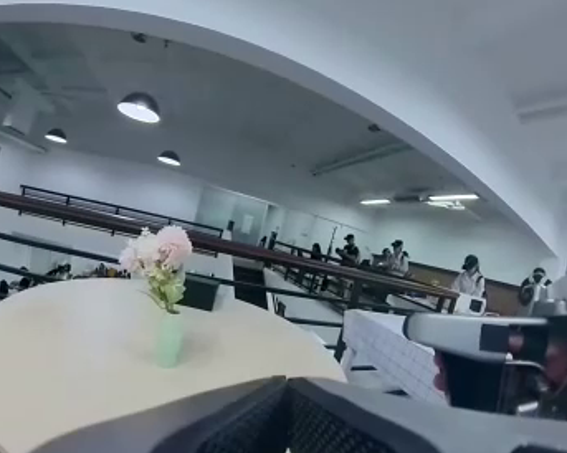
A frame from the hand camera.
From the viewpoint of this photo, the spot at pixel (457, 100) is 78.8 in away.
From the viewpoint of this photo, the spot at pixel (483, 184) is 87.6 in away.
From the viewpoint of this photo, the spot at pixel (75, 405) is 10.5 in away.
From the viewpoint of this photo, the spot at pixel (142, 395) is 13.9 in away.
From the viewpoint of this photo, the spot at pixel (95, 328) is 20.5 in away.
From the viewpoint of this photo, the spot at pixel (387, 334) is 46.7 in away.
